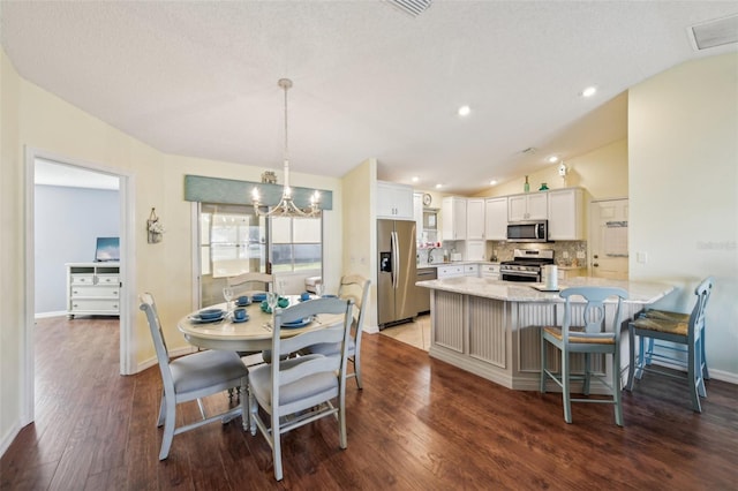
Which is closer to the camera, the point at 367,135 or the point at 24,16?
the point at 24,16

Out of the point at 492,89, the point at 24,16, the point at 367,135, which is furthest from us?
the point at 367,135

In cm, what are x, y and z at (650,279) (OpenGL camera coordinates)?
(300, -36, -317)

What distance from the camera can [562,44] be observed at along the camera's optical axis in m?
2.44

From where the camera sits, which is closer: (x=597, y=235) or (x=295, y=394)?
(x=295, y=394)

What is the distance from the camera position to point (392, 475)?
1701 mm

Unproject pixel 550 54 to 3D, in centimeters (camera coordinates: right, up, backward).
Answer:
(156, 163, -255)

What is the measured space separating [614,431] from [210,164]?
469 cm

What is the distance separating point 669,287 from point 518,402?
1902 millimetres

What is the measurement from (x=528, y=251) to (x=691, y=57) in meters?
3.42

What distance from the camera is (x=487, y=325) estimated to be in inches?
114

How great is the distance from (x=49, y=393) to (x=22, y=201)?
1735 millimetres

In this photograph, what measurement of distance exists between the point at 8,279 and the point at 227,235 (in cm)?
209

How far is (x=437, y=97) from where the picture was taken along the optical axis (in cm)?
298

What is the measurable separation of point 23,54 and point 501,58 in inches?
135

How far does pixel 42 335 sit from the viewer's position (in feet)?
14.0

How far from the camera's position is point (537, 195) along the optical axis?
545cm

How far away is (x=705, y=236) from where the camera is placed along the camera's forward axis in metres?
2.88

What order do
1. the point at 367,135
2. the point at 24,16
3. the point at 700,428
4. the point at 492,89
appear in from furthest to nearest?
the point at 367,135 → the point at 492,89 → the point at 700,428 → the point at 24,16

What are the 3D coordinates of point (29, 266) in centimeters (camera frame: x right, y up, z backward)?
(-251, -16, -220)

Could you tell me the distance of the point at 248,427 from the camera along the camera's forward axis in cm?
214

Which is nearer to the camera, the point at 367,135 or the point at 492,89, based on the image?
the point at 492,89

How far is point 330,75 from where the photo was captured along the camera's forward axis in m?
2.48
